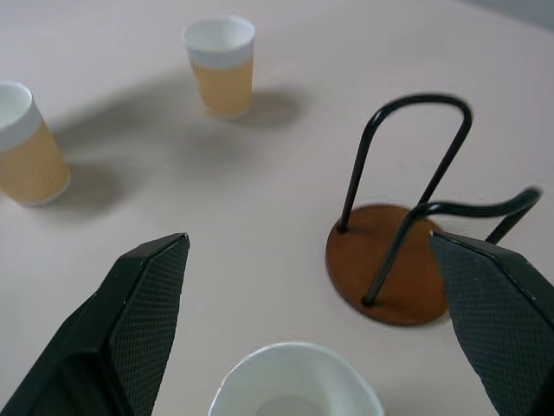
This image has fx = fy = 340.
Comparing the point at (164, 332) and the point at (347, 368), the more distant object is the point at (347, 368).
The distance of the point at (520, 394) from the point at (347, 368) is about 9.4 cm.
When the point at (520, 394) and the point at (308, 370) are compared by camera distance, the farther is the point at (308, 370).
The point at (493, 300) lies at roughly 7.3 cm from the camera.
The camera is separated from the point at (537, 371) by 6.1 cm.
In camera coordinates, the point at (27, 197) has a depth of 29.3 cm.
The actual distance between the point at (493, 300) and the point at (164, 332) is close to 7.4 cm.
Taking depth into account, the point at (537, 371) and the point at (308, 370) are 12.3 cm apart.
